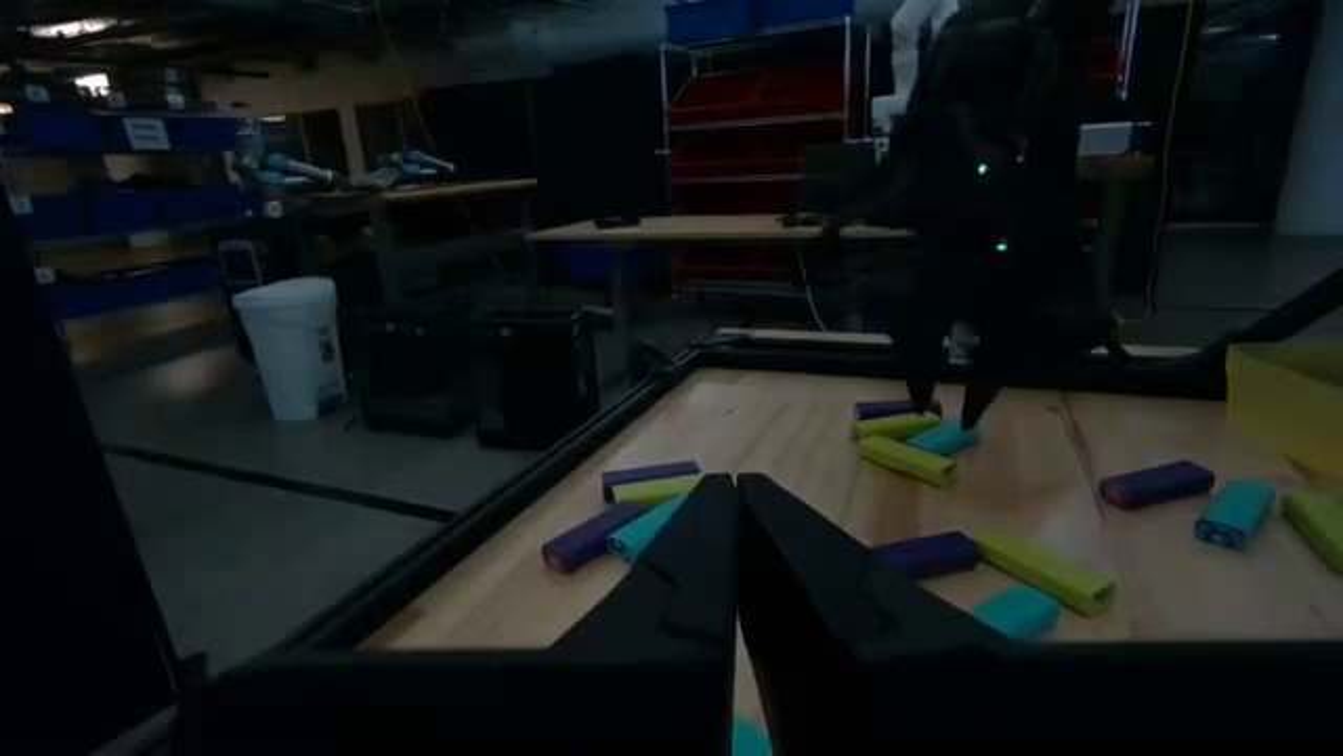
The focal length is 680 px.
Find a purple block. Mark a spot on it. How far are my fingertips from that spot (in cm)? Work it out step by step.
Where the fingertips would meet: pixel (739, 503), depth ≈ 11.0 cm
Purple block: pixel (576, 547), depth ≈ 43.3 cm
Forward = object depth − fingertip depth = 43.3 − 11.0 = 32.3 cm
Right of the fingertips ≈ -7.4 cm
Down from the fingertips ≈ 8.4 cm
Distance = √(forward² + right² + down²) = √(32.3² + (-7.4)² + 8.4²) = 34.2 cm
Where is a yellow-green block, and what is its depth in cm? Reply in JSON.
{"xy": [1083, 589], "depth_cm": 36.0}
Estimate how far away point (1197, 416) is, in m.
0.60
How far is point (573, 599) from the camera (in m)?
0.40
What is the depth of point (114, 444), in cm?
305.2
